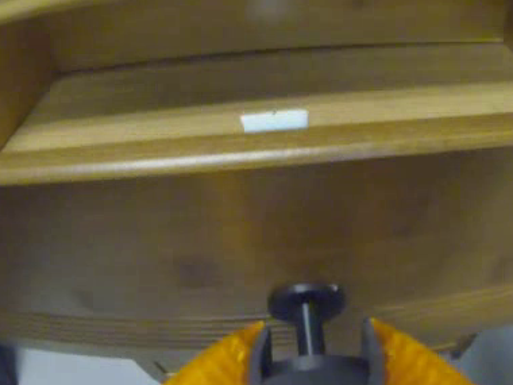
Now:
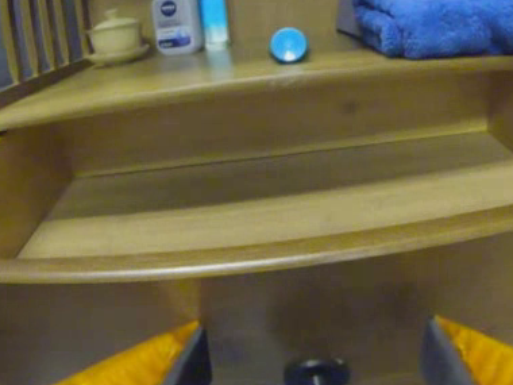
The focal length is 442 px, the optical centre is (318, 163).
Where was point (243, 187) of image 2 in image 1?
[236, 93]
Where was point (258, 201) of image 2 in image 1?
[250, 110]
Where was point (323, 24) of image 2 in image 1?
out of view
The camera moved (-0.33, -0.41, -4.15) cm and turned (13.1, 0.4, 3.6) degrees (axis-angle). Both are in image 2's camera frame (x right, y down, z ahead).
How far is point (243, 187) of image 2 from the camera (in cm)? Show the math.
In image 1: (236, 93)
Lens distortion: too large to triangulate
Depth ≈ 42.0 cm
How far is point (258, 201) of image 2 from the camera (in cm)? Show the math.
In image 1: (250, 110)
Lens distortion: too large to triangulate
Depth ≈ 39.0 cm
